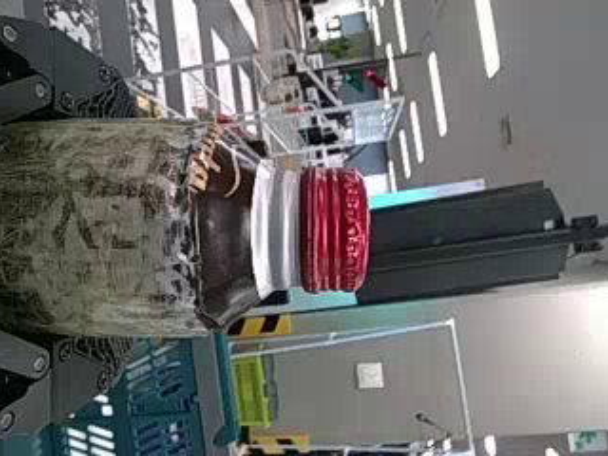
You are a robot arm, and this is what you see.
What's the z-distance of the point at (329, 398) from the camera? approximately 218.5 cm
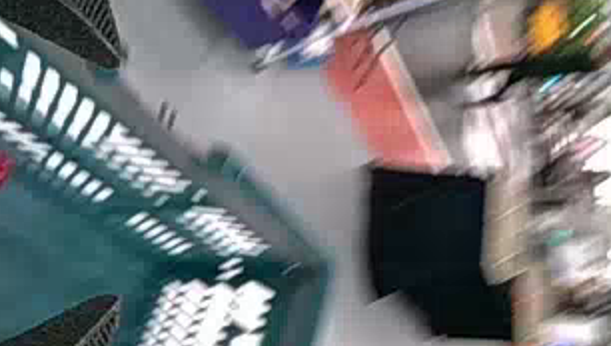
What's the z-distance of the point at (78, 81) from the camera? approximately 26.3 cm
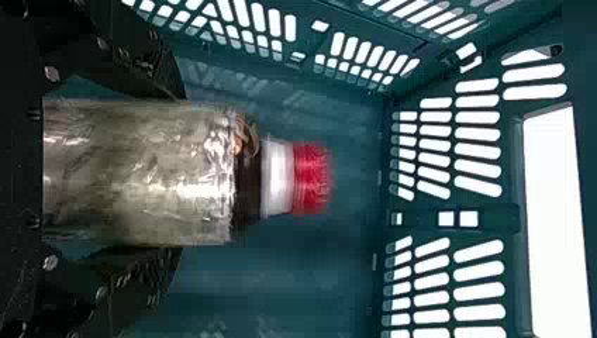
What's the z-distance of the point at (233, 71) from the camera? approximately 31.4 cm
